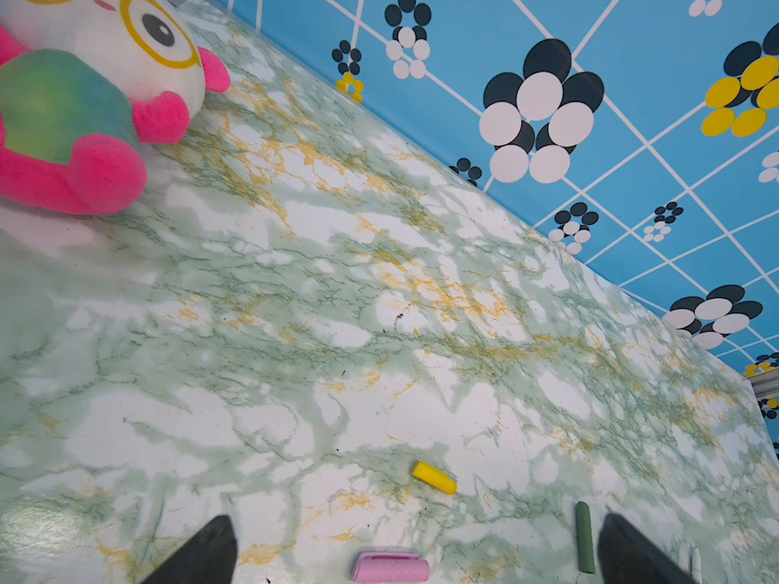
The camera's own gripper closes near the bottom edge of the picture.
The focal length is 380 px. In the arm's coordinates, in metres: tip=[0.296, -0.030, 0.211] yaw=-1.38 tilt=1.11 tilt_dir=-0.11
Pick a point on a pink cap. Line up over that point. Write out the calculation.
Pink cap: at (389, 568)
Spot straight below the gripper: (246, 560)
Error right in the picture ≈ 0.094 m
Error up in the picture ≈ -0.005 m
Picture right, in the arm's axes = (cos(yaw), sin(yaw)) = (cos(-1.38), sin(-1.38)) = (0.190, -0.982)
Picture up, in the arm's axes = (-sin(yaw), cos(yaw)) = (0.982, 0.190)
Move = error right * picture right + error up * picture up = 0.094 * (0.190, -0.982) + (-0.005) * (0.982, 0.190) = (0.013, -0.093) m
New position = tip + move = (0.296, -0.030) + (0.013, -0.093) = (0.309, -0.123) m
Length of the move = sqrt(0.013^2 + (-0.093)^2) = 0.094 m
Lined up before moving (within 0.02 m)? 0.094 >= 0.02, so no
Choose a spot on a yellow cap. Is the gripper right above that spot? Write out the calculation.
Yellow cap: at (435, 476)
Spot straight below the gripper: (246, 560)
Error right in the picture ≈ 0.134 m
Error up in the picture ≈ 0.056 m
Picture right, in the arm's axes = (cos(yaw), sin(yaw)) = (cos(-1.38), sin(-1.38)) = (0.190, -0.982)
Picture up, in the arm's axes = (-sin(yaw), cos(yaw)) = (0.982, 0.190)
Move = error right * picture right + error up * picture up = 0.134 * (0.190, -0.982) + 0.056 * (0.982, 0.190) = (0.080, -0.121) m
New position = tip + move = (0.296, -0.030) + (0.080, -0.121) = (0.376, -0.151) m
Length of the move = sqrt(0.080^2 + (-0.121)^2) = 0.145 m
Lined up (within 0.02 m)? 0.145 >= 0.02, so no
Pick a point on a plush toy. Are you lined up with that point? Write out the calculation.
Plush toy: at (51, 104)
Spot straight below the gripper: (246, 560)
Error right in the picture ≈ -0.171 m
Error up in the picture ≈ 0.217 m
Picture right, in the arm's axes = (cos(yaw), sin(yaw)) = (cos(-1.38), sin(-1.38)) = (0.190, -0.982)
Picture up, in the arm's axes = (-sin(yaw), cos(yaw)) = (0.982, 0.190)
Move = error right * picture right + error up * picture up = -0.171 * (0.190, -0.982) + 0.217 * (0.982, 0.190) = (0.181, 0.209) m
New position = tip + move = (0.296, -0.030) + (0.181, 0.209) = (0.477, 0.179) m
Length of the move = sqrt(0.181^2 + 0.209^2) = 0.276 m
Lined up (within 0.02 m)? 0.276 >= 0.02, so no
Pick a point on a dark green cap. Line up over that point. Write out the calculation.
Dark green cap: at (583, 536)
Spot straight below the gripper: (246, 560)
Error right in the picture ≈ 0.307 m
Error up in the picture ≈ 0.019 m
Picture right, in the arm's axes = (cos(yaw), sin(yaw)) = (cos(-1.38), sin(-1.38)) = (0.190, -0.982)
Picture up, in the arm's axes = (-sin(yaw), cos(yaw)) = (0.982, 0.190)
Move = error right * picture right + error up * picture up = 0.307 * (0.190, -0.982) + 0.019 * (0.982, 0.190) = (0.077, -0.298) m
New position = tip + move = (0.296, -0.030) + (0.077, -0.298) = (0.373, -0.328) m
Length of the move = sqrt(0.077^2 + (-0.298)^2) = 0.308 m
Lined up before moving (within 0.02 m)? 0.308 >= 0.02, so no
